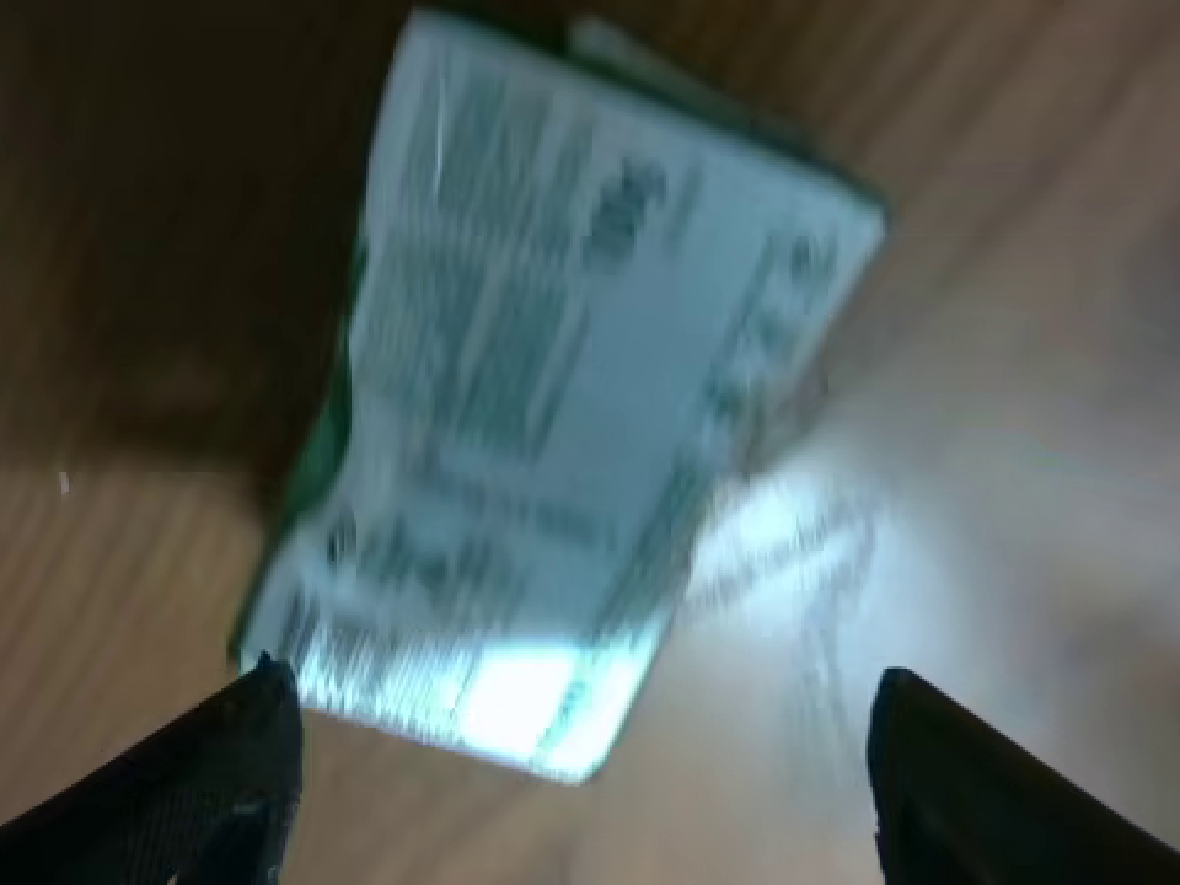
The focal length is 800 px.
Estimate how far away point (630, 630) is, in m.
0.101
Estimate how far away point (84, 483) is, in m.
0.127
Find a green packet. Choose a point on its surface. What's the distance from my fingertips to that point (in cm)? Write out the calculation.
Where the fingertips would meet: pixel (583, 732), depth ≈ 9.5 cm
Green packet: pixel (618, 247), depth ≈ 8.3 cm
Forward = object depth - fingertip depth = 8.3 - 9.5 = -1.2 cm
Right of the fingertips ≈ 0.4 cm
Down from the fingertips ≈ -5.5 cm
Straight-line distance = sqrt(forward^2 + right^2 + down^2) = sqrt((-1.2)^2 + 0.4^2 + (-5.5)^2) = 5.6 cm
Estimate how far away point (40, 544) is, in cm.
13.1
